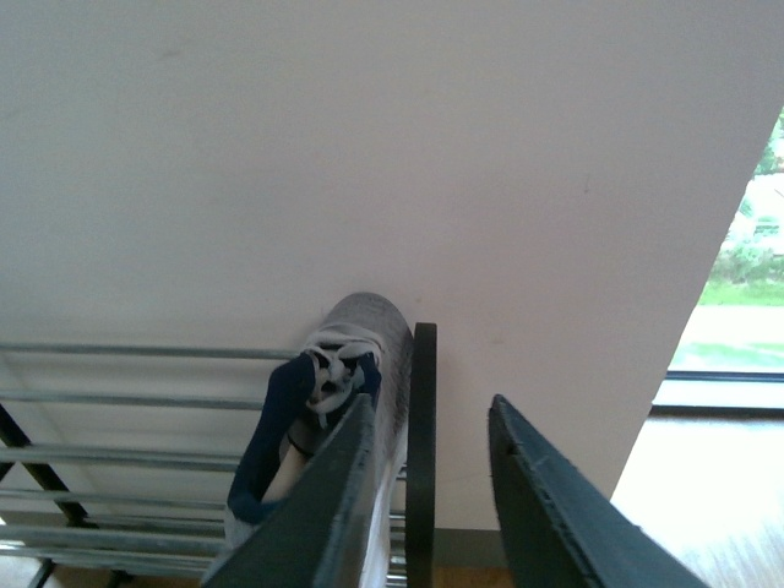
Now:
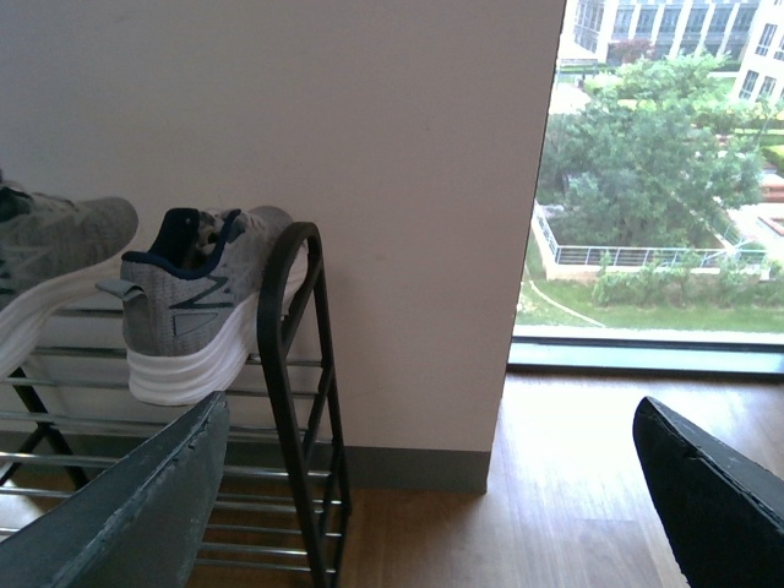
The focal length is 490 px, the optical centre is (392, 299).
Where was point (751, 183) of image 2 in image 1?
out of view
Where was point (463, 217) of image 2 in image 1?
[520, 303]
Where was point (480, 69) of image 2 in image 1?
[552, 122]
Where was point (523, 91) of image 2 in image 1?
[609, 149]
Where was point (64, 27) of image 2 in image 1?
out of view
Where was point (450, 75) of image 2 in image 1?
[509, 131]
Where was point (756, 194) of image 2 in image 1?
out of view
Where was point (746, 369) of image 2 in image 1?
out of view
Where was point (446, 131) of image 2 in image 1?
[502, 202]
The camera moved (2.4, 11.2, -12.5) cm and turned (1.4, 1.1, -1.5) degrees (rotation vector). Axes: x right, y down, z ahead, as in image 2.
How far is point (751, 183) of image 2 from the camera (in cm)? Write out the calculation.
In image 1: out of view, so can't triangulate
Estimated depth ≈ 93.2 cm
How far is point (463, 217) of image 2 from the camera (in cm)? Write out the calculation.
In image 1: (520, 303)
Lens distortion: small
With the camera's turn undone = (520, 303) rotated by (-1.4, -1.1, 1.5) degrees = (510, 318)
Shift in y = 318 − 217 = 101 px
Pixels from centre = 318 − 299 = 19 px
Depth = (focal length × move down − pixels from centre × move ahead) ÷ shift = (490 × 11.2 − 19 × (-12.5)) ÷ 101 = (5488 − (-237.5)) ÷ 101 = 5725.5 ÷ 101 = 56.7 cm
